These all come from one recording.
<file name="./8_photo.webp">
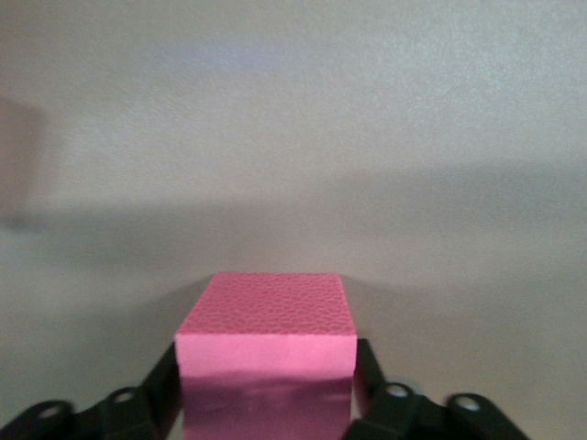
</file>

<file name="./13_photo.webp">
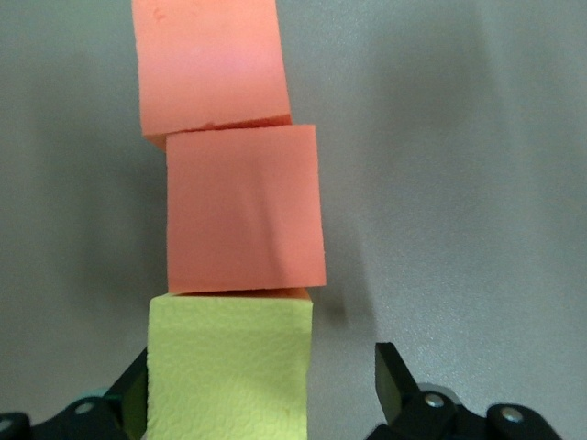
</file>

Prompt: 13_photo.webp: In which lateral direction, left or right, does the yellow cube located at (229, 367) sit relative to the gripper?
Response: left

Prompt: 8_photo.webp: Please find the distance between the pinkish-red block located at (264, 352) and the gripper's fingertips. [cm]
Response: 4.9

